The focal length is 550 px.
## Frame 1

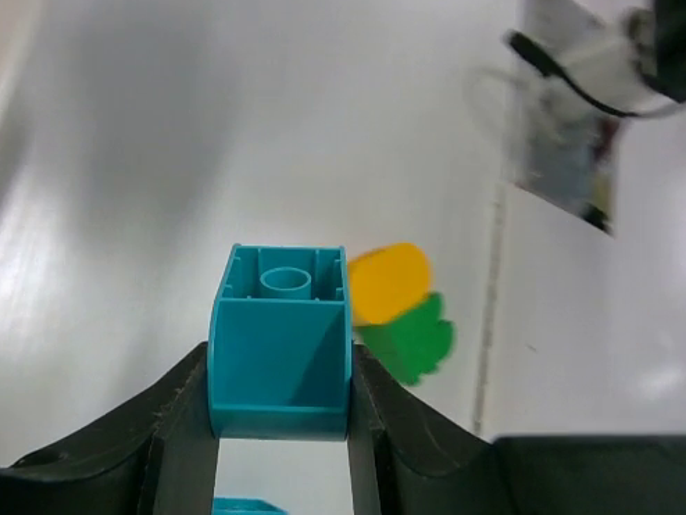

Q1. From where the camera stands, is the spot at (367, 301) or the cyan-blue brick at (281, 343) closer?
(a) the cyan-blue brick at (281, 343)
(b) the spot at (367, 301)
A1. (a) the cyan-blue brick at (281, 343)

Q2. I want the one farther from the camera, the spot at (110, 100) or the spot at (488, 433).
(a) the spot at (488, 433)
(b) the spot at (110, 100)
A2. (a) the spot at (488, 433)

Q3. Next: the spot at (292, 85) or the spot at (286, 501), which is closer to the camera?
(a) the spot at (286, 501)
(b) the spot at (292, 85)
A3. (a) the spot at (286, 501)

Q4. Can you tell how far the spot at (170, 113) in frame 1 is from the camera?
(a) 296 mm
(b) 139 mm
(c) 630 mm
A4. (a) 296 mm

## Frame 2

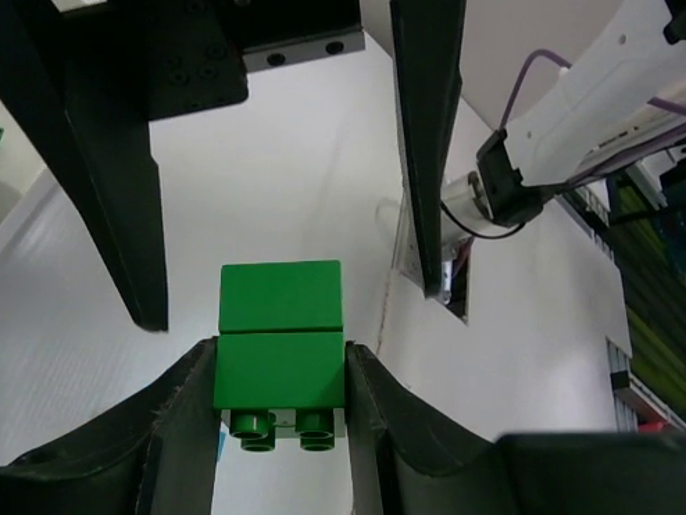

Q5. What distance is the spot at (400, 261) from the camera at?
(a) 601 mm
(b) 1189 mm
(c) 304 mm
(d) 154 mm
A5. (a) 601 mm

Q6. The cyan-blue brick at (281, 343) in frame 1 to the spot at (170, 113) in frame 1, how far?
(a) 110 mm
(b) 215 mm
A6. (b) 215 mm

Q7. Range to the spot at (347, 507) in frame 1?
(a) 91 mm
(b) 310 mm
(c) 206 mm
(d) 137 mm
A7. (b) 310 mm

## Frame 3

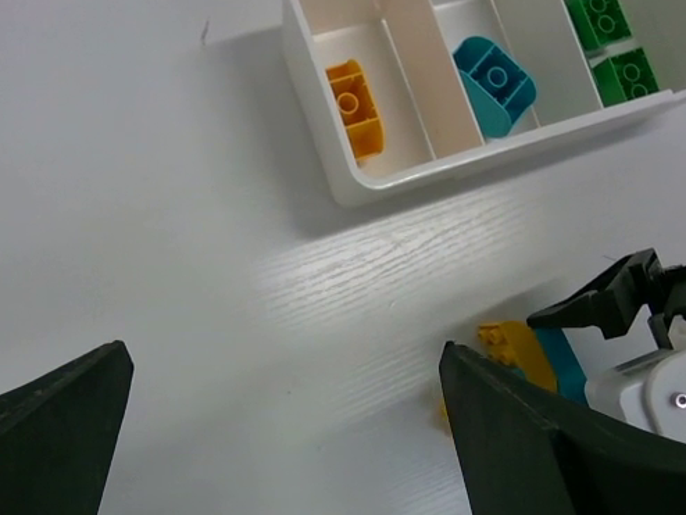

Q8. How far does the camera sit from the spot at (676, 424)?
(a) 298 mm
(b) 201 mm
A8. (b) 201 mm

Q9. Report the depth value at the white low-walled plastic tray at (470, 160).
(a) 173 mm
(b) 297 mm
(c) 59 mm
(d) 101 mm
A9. (b) 297 mm

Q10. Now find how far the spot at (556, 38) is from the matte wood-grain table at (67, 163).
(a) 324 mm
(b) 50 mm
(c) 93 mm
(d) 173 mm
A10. (a) 324 mm

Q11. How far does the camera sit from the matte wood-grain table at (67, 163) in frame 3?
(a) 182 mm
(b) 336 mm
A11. (b) 336 mm

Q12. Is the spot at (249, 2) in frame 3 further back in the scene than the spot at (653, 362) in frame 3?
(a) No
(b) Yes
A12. (b) Yes

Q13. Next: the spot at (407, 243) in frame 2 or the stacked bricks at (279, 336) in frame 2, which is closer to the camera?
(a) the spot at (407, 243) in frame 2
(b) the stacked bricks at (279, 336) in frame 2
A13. (b) the stacked bricks at (279, 336) in frame 2

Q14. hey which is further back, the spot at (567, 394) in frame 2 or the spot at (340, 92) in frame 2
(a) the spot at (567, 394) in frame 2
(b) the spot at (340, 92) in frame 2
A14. (a) the spot at (567, 394) in frame 2

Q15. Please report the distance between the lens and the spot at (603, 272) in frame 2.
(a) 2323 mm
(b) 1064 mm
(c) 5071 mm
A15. (b) 1064 mm

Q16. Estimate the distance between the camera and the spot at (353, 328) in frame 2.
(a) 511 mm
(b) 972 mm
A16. (a) 511 mm

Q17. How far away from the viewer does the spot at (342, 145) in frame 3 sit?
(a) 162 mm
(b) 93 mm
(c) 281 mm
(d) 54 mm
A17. (c) 281 mm

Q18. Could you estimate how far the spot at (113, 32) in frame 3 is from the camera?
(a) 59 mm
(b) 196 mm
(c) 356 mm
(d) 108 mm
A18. (c) 356 mm

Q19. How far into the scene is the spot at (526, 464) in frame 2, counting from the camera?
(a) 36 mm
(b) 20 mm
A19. (a) 36 mm

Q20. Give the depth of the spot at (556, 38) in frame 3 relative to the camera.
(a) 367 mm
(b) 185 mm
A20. (a) 367 mm

